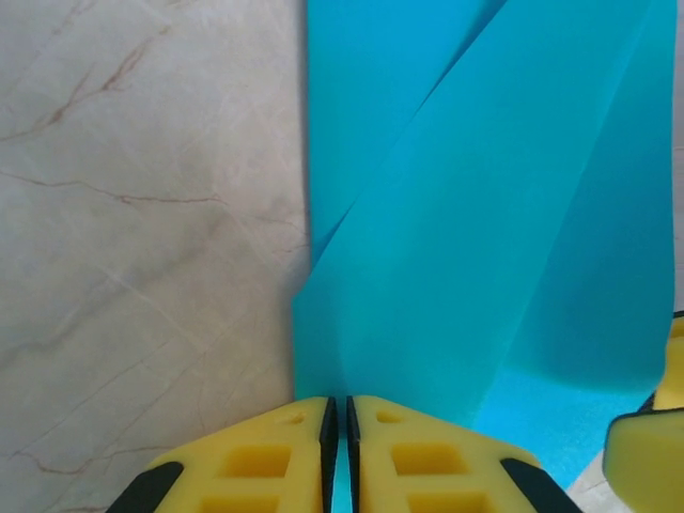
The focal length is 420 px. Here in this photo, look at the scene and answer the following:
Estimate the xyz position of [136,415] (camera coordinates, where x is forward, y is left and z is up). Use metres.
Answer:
(0.075, 0.036, -0.028)

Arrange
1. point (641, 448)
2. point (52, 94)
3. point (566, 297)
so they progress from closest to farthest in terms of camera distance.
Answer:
1. point (52, 94)
2. point (641, 448)
3. point (566, 297)

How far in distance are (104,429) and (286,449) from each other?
33mm

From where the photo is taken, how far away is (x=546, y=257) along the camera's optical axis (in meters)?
0.102

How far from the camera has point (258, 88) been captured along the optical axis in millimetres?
71

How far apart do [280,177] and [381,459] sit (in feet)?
0.163

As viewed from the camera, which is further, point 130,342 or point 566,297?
point 566,297

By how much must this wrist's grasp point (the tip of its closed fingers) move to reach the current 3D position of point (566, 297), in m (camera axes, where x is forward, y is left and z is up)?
(0.014, -0.058, 0.025)

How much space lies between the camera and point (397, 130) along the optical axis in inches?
3.21

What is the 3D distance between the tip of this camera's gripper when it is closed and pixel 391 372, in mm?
15

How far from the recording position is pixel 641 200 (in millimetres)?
109

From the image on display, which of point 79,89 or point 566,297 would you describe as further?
point 566,297

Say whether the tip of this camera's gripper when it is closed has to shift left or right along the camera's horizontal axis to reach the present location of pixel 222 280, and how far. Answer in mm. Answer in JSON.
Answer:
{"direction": "left", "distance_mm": 21}

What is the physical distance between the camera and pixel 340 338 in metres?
0.088

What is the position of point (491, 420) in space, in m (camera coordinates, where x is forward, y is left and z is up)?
(0.107, -0.040, -0.042)

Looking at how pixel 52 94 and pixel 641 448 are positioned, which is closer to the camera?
pixel 52 94

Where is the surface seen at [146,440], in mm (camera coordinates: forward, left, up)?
(77, 35, -34)

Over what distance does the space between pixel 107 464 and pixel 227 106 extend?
0.067m

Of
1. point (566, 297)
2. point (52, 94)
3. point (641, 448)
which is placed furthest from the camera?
point (566, 297)

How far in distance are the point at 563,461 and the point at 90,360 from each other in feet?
0.407

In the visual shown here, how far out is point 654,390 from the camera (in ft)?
0.379

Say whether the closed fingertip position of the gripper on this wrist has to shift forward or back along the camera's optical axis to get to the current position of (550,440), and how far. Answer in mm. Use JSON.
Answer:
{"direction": "forward", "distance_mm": 23}

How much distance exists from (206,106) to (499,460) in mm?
72

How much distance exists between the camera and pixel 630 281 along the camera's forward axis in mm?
111

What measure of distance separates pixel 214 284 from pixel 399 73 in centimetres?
5.2

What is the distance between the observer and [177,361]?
76 millimetres

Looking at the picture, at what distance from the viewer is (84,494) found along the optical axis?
0.074 meters
